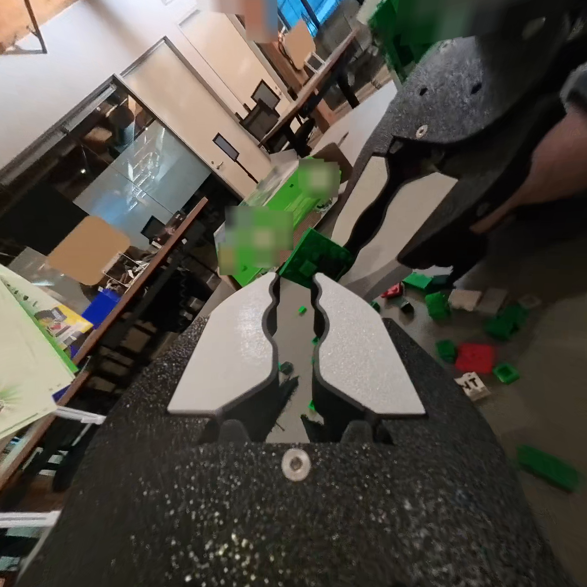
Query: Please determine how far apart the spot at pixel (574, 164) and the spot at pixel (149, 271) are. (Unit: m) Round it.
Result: Roughly 1.66 meters
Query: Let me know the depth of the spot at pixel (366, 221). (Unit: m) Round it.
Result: Roughly 0.15 meters
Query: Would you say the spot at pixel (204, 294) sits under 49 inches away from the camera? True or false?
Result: False
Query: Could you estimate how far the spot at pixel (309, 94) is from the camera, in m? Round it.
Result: Roughly 2.15 meters
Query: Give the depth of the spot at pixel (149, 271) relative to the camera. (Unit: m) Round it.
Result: Roughly 1.45 meters
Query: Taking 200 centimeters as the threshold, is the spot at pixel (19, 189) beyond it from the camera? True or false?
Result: True
